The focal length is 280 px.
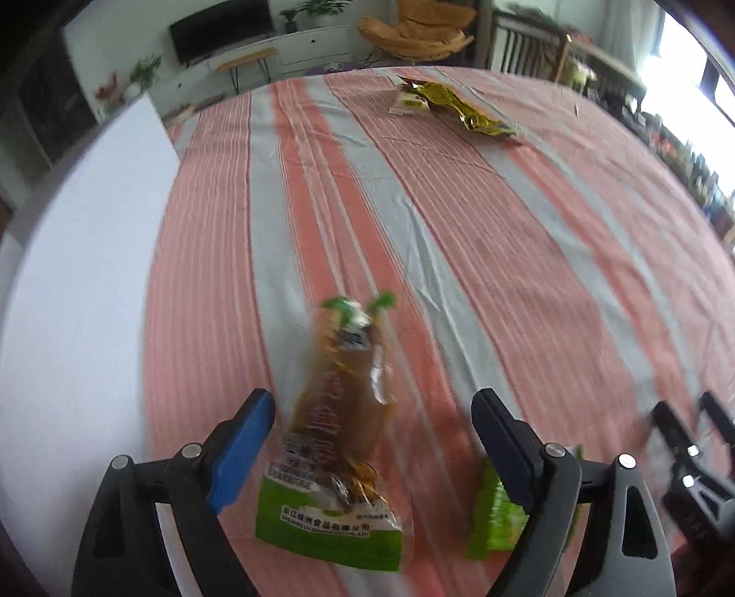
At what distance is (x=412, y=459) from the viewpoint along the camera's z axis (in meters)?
0.110

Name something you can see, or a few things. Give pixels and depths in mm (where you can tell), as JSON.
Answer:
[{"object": "white board", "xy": [69, 275]}, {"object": "yellow packet", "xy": [452, 103], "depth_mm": 221}]

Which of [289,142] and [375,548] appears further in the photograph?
[289,142]

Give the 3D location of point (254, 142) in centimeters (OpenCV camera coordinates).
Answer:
(-11.5, -16.9, 22.2)

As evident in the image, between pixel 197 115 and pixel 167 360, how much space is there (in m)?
0.395

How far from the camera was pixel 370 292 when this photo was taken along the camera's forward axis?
146 mm

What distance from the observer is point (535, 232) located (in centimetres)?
16.3

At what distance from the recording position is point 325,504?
86mm

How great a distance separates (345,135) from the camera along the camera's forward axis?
0.705ft

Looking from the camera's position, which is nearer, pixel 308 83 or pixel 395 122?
pixel 395 122

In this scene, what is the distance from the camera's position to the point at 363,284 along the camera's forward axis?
5.82 inches

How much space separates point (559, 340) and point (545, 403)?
0.038m

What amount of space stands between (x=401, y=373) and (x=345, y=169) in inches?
6.09

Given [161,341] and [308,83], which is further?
[308,83]

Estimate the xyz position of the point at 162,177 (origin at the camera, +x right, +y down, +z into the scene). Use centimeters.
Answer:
(-19.5, -12.8, 18.6)

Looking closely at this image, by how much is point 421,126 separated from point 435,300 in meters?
0.190

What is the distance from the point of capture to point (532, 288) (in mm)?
145

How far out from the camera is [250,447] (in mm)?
85
